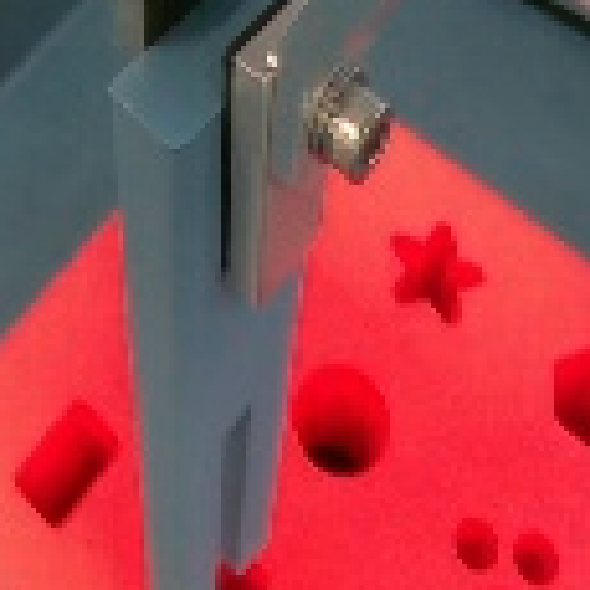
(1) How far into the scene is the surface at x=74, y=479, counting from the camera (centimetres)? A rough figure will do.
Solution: 31cm
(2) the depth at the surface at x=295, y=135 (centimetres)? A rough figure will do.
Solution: 12cm
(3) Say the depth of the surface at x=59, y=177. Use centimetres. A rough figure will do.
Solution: 41cm
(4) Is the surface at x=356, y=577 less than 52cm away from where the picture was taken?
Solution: yes
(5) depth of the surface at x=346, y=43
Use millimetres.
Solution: 113mm
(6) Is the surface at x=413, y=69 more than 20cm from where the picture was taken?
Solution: yes
